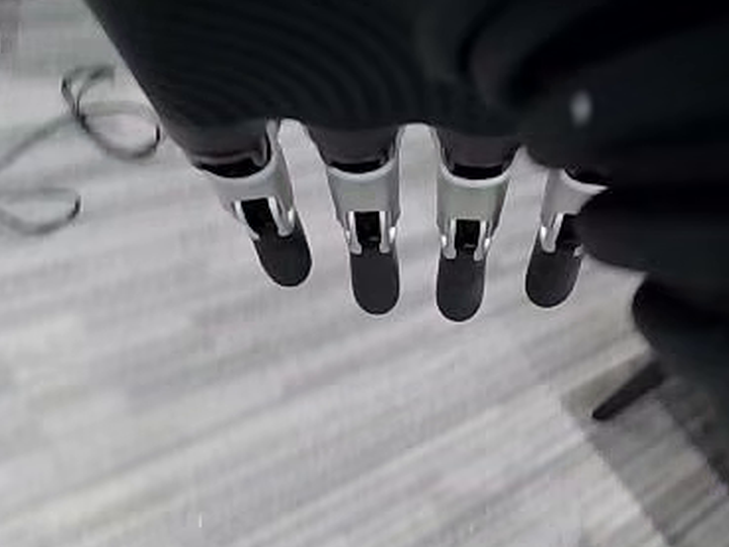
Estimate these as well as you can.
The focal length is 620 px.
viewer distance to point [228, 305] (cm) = 72
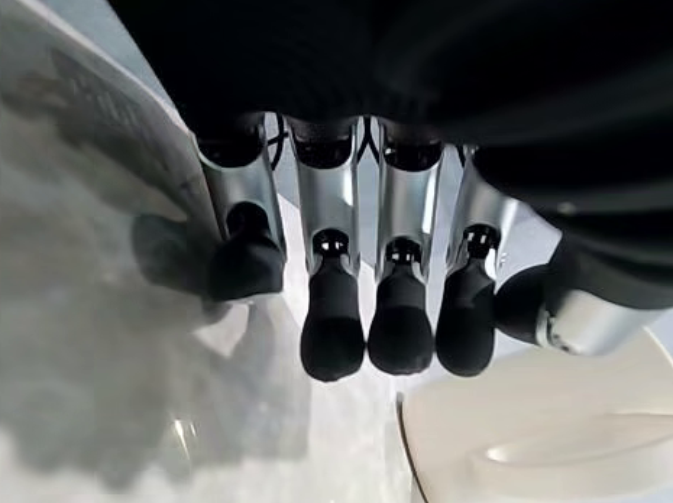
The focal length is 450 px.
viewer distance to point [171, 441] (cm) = 8
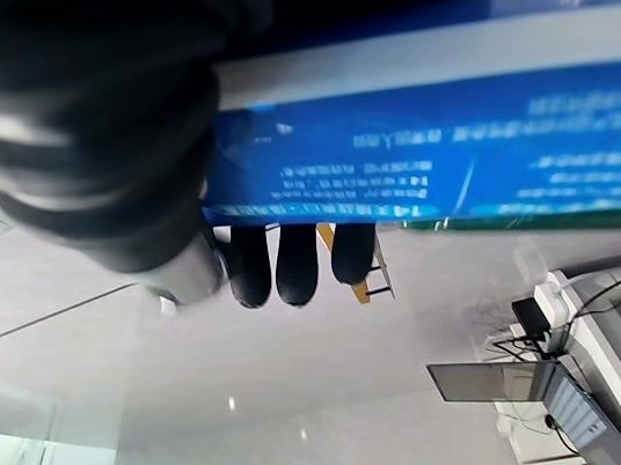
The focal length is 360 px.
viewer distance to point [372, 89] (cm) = 7
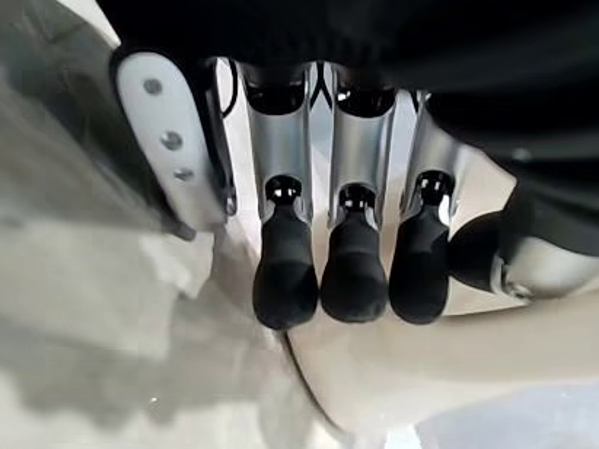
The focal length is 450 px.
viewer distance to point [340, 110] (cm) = 13
